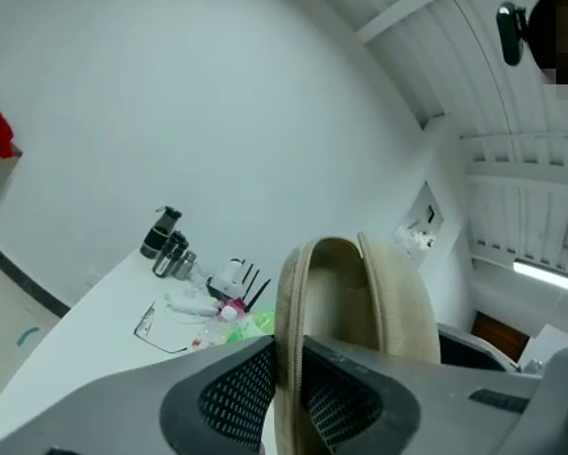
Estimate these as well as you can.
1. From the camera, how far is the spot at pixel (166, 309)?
That's 58.0 cm.
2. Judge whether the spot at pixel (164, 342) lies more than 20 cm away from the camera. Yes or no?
Yes.
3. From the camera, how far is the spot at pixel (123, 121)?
About 77.1 cm.
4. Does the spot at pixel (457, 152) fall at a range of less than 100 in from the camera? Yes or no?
Yes.
